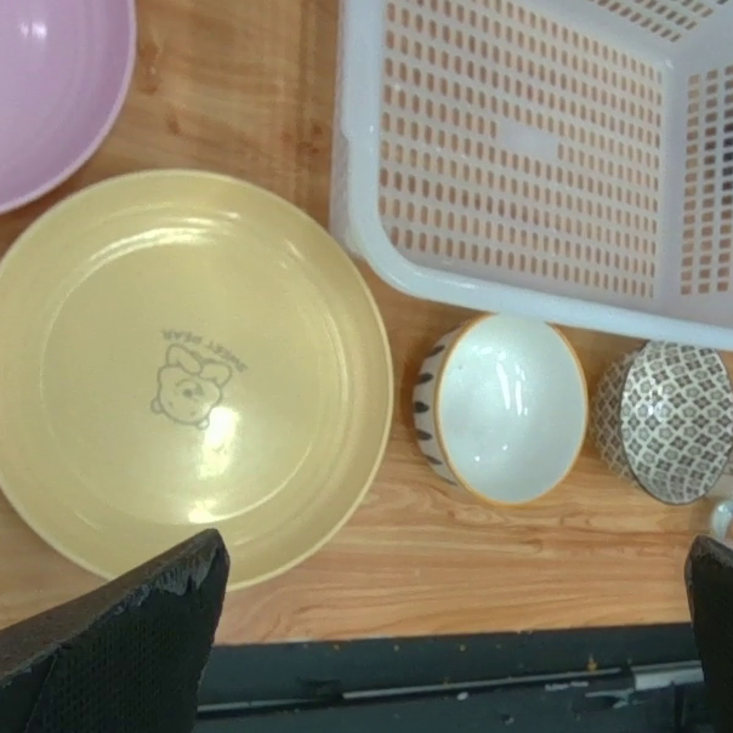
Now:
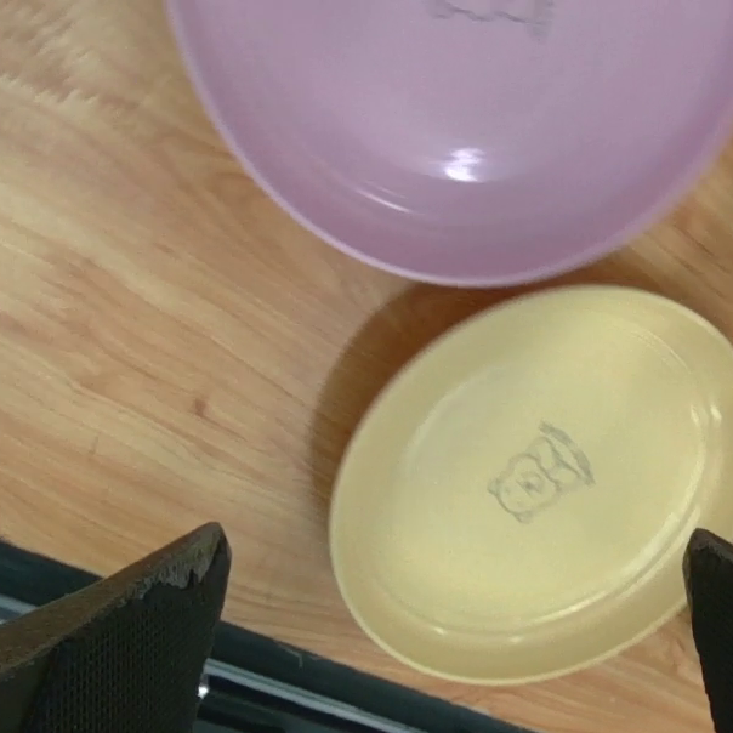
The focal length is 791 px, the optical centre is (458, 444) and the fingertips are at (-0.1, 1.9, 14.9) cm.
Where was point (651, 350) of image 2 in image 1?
[210, 228]
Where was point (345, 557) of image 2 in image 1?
[54, 530]
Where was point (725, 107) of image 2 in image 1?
[126, 5]
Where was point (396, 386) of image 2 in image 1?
out of view
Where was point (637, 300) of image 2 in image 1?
[156, 180]
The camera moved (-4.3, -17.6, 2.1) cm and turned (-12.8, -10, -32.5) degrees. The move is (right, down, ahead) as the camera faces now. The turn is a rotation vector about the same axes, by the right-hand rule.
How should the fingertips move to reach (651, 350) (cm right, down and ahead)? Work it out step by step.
Same point in image 1: (210, 228)
Lens distortion: small
With the camera's turn undone = (210, 228) rotated by (12.8, 10, 32.5) degrees = (547, -33)
Disparity in y = -33 - 350 = -383 px
Pixels from centre = -33 - 444 = -477 px
Depth = (focal length * move down - pixels from centre * move ahead) / disparity = (791 * (-17.6) - (-477) * 2.1) / (-383) = (-13921.6 - (-1001.7)) / (-383) = -12919.9 / (-383) = 33.7 cm
Right of the camera = (x - centre x) * depth / focal length = (651 - 458) * 33.7 / 791 = 8.2 cm
Down from the camera = (y - centre y) * depth / focal length = (350 - 444) * 33.7 / 791 = -4.0 cm
From the fingertips = (right, down, depth) - fingertips = (8.2, -4.0, 33.7) - (-0.1, 1.9, 14.9) = (8.3, -5.9, 18.8) cm
Would the fingertips close on that exact spot? no
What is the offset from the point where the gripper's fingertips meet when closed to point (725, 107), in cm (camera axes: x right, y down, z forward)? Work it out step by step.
Same point in image 1: (126, 5)
Lens distortion: small
With the camera's turn undone = (126, 5) rotated by (12.8, 10, 32.5) degrees = (605, -333)
Disparity in y = -333 - 107 = -440 px
Pixels from centre = -333 - 444 = -777 px
Depth = (focal length * move down - pixels from centre * move ahead) / disparity = (791 * (-17.6) - (-777) * 2.1) / (-440) = (-13921.6 - (-1631.7)) / (-440) = -12289.9 / (-440) = 27.9 cm
Right of the camera: about 9.5 cm
Down from the camera: about -12.1 cm
From the fingertips = (right, down, depth) - fingertips = (9.5, -12.1, 27.9) - (-0.1, 1.9, 14.9) = (9.6, -14.0, 13.0) cm
Would the fingertips close on that exact spot? no
